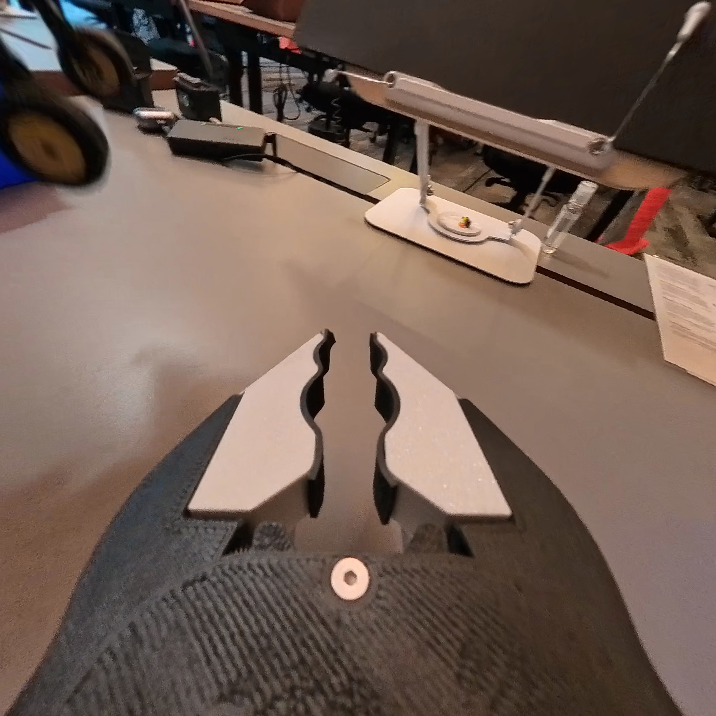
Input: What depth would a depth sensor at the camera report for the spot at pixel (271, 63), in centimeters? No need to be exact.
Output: 384 centimeters
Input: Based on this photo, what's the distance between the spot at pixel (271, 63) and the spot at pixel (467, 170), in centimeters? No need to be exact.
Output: 286 centimeters
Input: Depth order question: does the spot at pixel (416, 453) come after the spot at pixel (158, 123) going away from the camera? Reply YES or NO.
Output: NO
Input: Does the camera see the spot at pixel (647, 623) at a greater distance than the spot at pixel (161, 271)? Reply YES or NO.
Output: NO
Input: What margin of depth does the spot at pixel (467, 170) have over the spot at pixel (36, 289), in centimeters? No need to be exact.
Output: 283 centimeters
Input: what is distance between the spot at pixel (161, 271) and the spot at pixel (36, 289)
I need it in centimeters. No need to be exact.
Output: 9 centimeters
